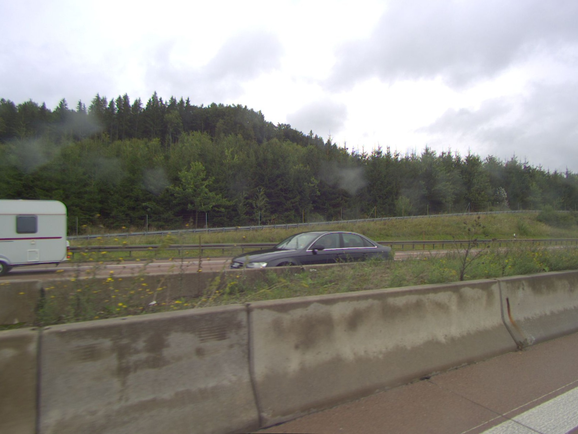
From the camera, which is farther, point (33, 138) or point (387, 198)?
point (387, 198)

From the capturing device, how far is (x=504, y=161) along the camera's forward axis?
80.7m

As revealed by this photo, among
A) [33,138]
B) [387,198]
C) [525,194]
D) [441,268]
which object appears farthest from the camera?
[525,194]

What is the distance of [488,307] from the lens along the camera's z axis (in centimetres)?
444

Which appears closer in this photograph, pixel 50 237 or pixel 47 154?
pixel 50 237

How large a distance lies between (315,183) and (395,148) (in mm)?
16657

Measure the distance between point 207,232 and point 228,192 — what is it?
1124 centimetres

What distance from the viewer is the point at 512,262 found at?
18.2 ft

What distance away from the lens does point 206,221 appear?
3677cm

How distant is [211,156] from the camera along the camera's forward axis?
3905 cm

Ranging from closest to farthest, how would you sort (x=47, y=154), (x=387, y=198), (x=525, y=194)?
(x=47, y=154) < (x=387, y=198) < (x=525, y=194)

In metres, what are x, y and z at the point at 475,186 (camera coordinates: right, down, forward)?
(33.83, -5.37, 65.62)

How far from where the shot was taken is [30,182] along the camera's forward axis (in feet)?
100

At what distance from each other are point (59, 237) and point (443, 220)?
135 ft

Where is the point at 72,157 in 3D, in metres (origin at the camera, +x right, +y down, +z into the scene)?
(-20.55, -5.40, 33.20)

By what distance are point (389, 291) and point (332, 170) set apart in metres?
42.6

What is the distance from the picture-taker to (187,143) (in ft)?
163

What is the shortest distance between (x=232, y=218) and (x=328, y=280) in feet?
110

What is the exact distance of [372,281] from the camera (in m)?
4.57

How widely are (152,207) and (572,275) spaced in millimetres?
33346

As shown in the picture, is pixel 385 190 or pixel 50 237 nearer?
pixel 50 237

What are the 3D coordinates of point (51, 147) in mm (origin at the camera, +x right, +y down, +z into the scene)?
(-23847, -6658, 34969)

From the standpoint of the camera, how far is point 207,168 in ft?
139
